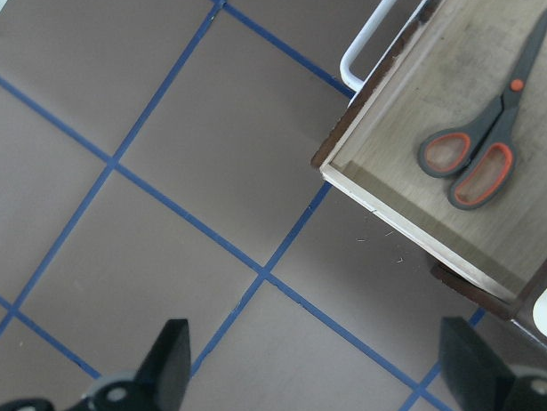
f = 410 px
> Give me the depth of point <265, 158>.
That's 51.6 centimetres.
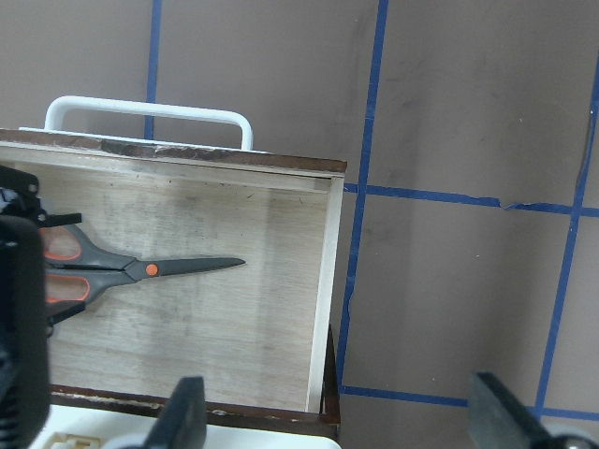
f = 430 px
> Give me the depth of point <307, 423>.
That's 30.7 centimetres.
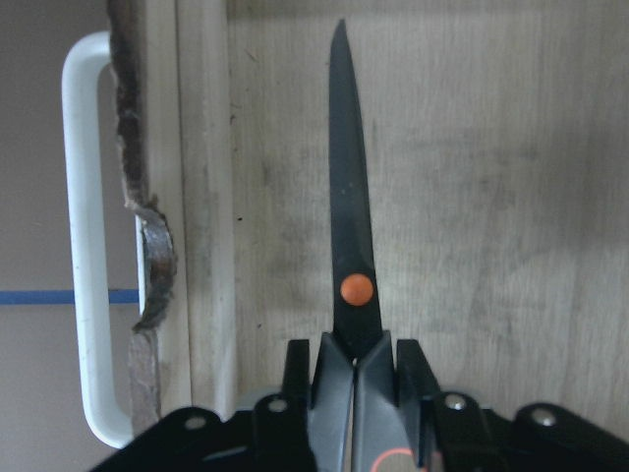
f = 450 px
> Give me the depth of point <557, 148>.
That's 19.5 centimetres.
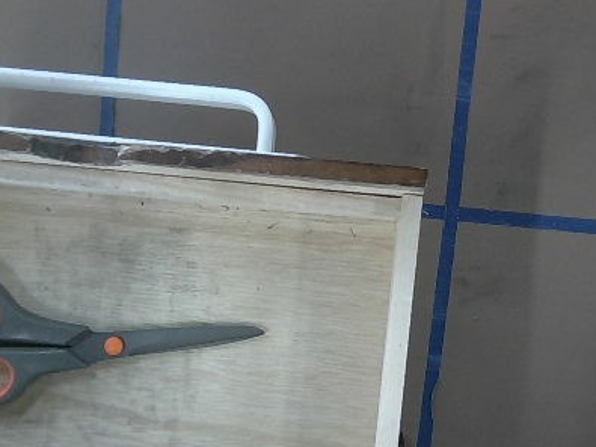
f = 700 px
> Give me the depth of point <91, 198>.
That's 38.4 centimetres.
